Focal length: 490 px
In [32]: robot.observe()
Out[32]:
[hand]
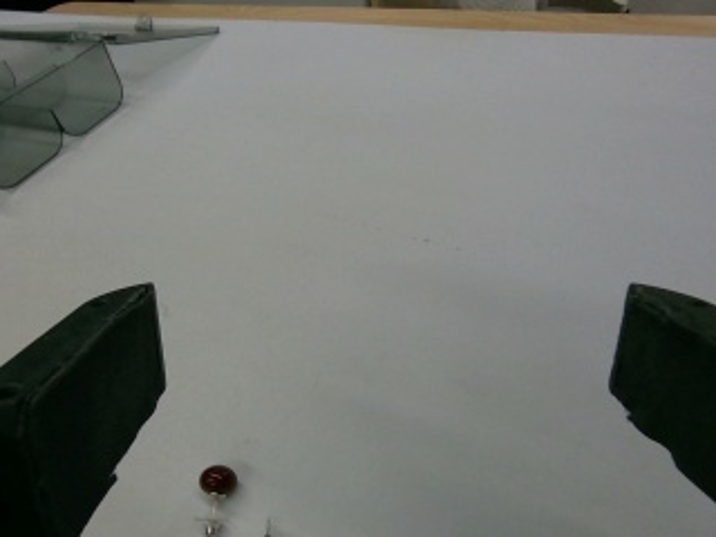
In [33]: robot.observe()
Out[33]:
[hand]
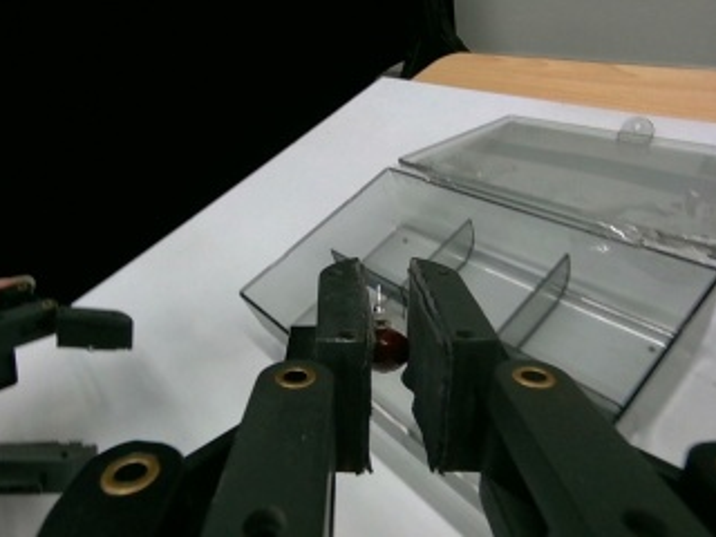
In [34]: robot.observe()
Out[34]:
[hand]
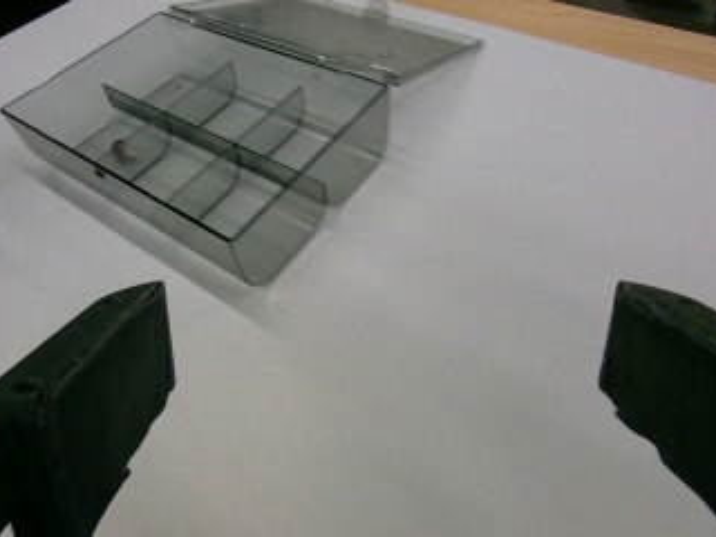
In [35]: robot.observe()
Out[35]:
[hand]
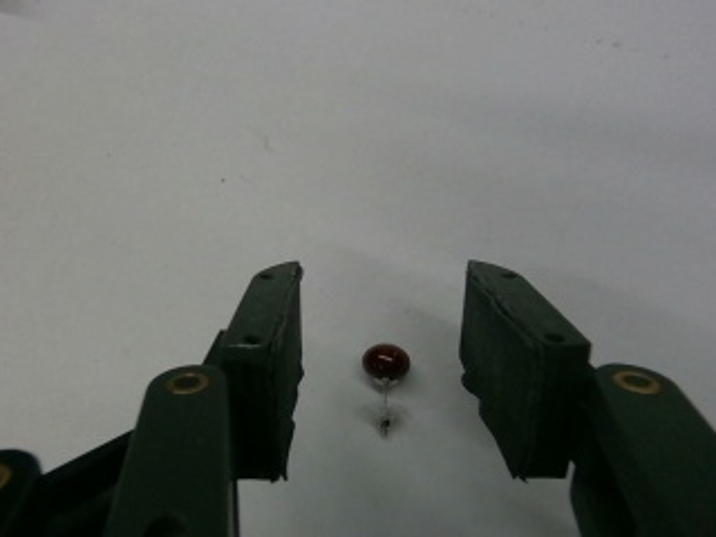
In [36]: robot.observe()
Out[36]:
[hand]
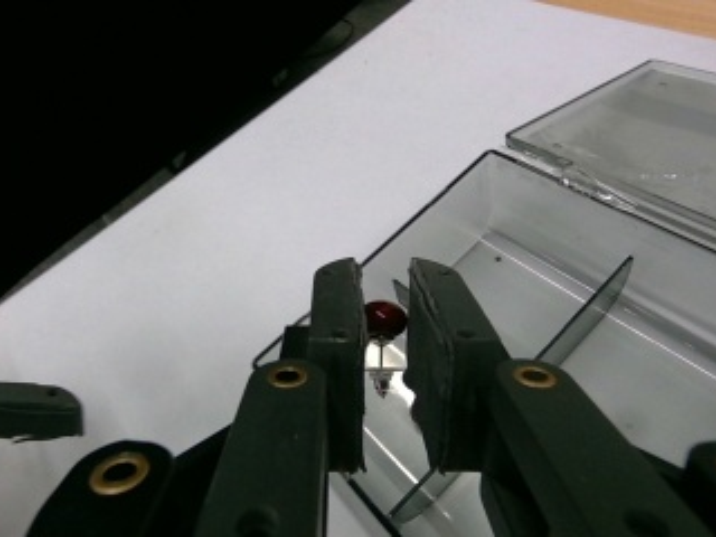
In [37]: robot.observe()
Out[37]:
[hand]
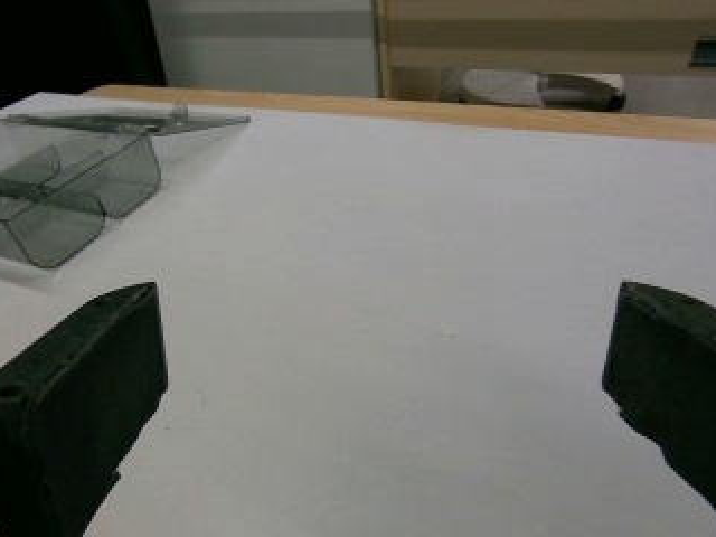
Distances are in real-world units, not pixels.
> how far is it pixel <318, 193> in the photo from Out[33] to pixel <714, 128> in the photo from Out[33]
26.7 cm
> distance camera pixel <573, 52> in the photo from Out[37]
63.2 cm
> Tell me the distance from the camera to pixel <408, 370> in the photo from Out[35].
12.4 cm
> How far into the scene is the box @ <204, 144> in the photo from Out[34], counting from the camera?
28.5 cm
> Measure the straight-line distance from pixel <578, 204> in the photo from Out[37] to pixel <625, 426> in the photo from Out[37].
16.0 cm
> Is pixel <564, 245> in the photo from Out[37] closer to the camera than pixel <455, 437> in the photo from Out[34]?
No
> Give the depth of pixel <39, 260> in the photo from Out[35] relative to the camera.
15.2 cm
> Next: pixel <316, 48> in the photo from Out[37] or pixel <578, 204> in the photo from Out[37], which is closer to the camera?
Pixel <578, 204> in the photo from Out[37]
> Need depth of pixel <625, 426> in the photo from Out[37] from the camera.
19.1 cm
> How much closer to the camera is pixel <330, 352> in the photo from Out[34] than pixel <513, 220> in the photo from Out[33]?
3.6 cm
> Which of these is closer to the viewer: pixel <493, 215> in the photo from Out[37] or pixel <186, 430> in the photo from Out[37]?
Pixel <186, 430> in the photo from Out[37]
